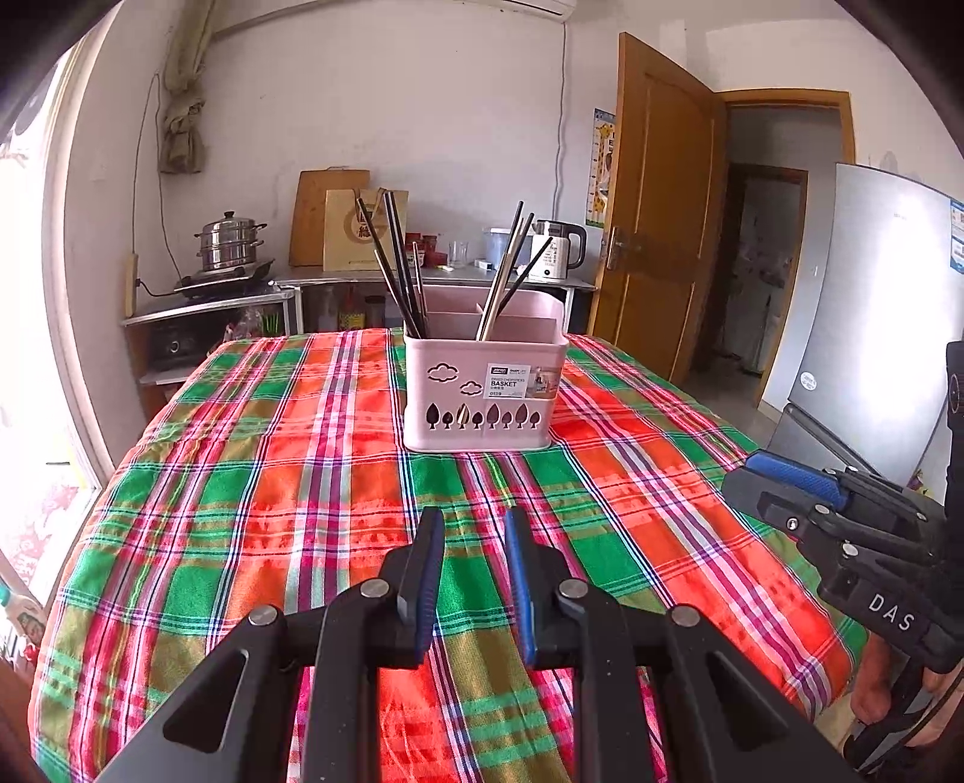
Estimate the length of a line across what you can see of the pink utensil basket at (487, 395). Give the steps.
Physical size ≈ 13.8 cm
Opposite edges: (406, 369), (561, 370)
Size in pixels = √((561 - 406)² + (370 - 369)²) = 155 px
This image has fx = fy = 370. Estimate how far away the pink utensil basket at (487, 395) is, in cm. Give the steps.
Depth = focal length · physical size / size in pixels = 370 · 13.8 / 155 = 32.9 cm
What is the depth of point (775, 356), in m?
2.15
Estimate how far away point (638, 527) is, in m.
0.28
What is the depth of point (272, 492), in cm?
26.7
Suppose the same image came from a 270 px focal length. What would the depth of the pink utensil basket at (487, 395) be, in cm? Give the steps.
Depth = focal length · physical size / size in pixels = 270 · 13.8 / 155 = 24.0 cm
